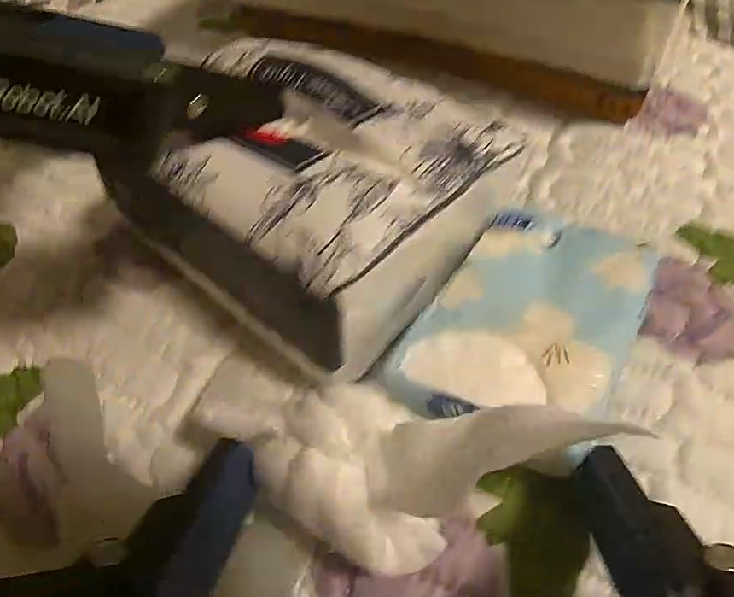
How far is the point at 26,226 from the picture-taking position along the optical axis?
201 millimetres

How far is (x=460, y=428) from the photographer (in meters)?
0.100

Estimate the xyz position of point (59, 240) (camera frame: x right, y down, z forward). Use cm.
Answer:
(-12.7, -2.4, 19.0)

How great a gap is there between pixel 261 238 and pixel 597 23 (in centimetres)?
14.6

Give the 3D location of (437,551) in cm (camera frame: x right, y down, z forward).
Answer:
(1.5, 5.5, 10.5)

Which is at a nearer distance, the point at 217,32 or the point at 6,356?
the point at 6,356

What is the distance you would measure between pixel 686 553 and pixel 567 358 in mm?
56

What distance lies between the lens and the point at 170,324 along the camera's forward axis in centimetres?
15.5

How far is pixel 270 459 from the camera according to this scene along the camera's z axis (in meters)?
0.110

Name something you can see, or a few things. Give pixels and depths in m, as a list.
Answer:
- blue cloud-print pack (528, 317): 0.124 m
- crumpled white tissue (383, 488): 0.102 m

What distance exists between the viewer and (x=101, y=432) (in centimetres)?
13.7

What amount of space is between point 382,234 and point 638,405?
0.266 feet

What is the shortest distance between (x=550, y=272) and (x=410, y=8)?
0.133m

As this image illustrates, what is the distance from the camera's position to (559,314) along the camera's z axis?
12.4cm

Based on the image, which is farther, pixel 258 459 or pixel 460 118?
pixel 460 118

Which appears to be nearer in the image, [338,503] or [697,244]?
[338,503]

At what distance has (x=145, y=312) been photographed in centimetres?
15.9

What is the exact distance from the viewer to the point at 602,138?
196mm
